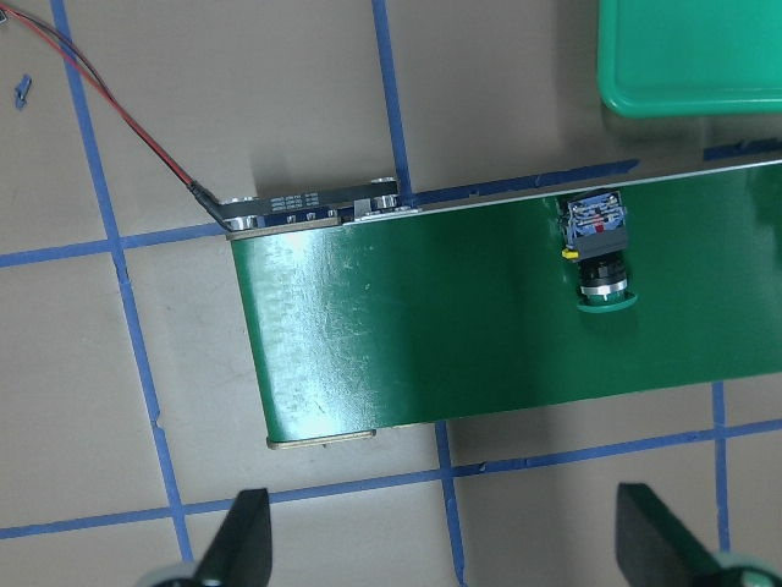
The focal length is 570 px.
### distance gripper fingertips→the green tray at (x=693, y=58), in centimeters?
42.4cm

